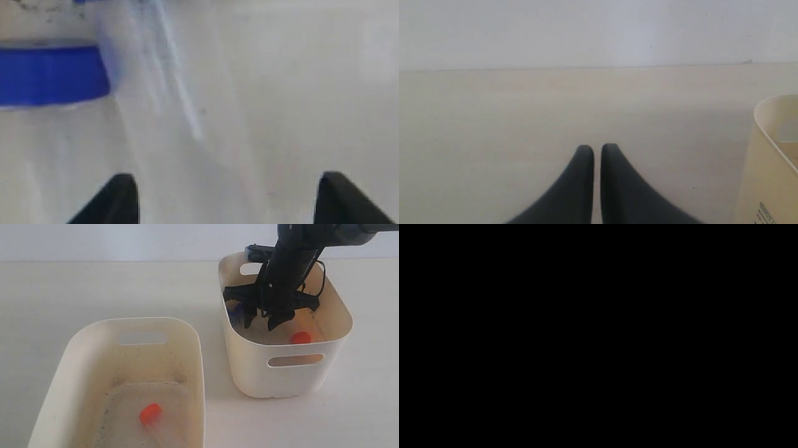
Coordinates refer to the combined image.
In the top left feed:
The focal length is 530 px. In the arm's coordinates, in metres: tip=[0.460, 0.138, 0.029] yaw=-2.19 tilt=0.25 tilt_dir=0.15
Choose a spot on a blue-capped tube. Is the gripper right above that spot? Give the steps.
Blue-capped tube: at (170, 94)
Going straight down, the gripper lands at: (247, 159)
Offset right in the image ≈ -0.023 m
Offset up in the image ≈ 0.018 m
Image right, in the arm's axes = (cos(yaw), sin(yaw)) = (cos(-2.19), sin(-2.19)) = (-0.580, -0.814)
Image up, in the arm's axes = (-sin(yaw), cos(yaw)) = (0.814, -0.580)
Move = offset right · image right + offset up · image up = -0.023 · (-0.580, -0.814) + 0.018 · (0.814, -0.580) = (0.028, 0.008) m
Goal = tip + move = (0.460, 0.138) + (0.028, 0.008) = (0.488, 0.146) m
Length of the move = √(0.028² + 0.008²) = 0.029 m
Lined up (within 0.02 m)? 0.029 ≥ 0.02, so no
